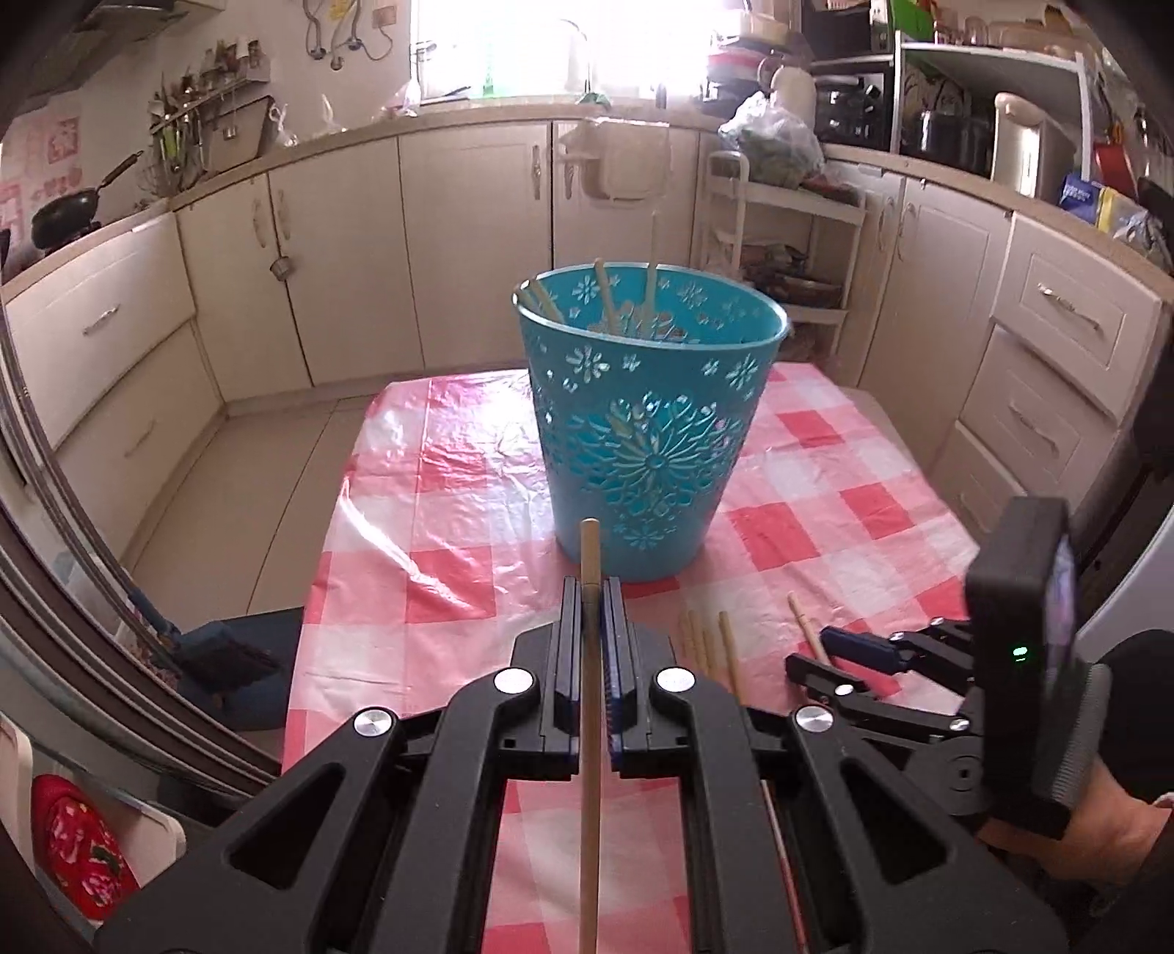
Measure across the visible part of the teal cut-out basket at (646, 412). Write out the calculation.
Real span ~ 18.4 cm
Opposite edges: (559, 544), (670, 265)
Apparent span = sqrt((670 - 559)**2 + (544 - 265)**2) = 300 px
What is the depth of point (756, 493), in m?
0.329
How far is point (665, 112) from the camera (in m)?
0.819
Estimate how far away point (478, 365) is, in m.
1.224
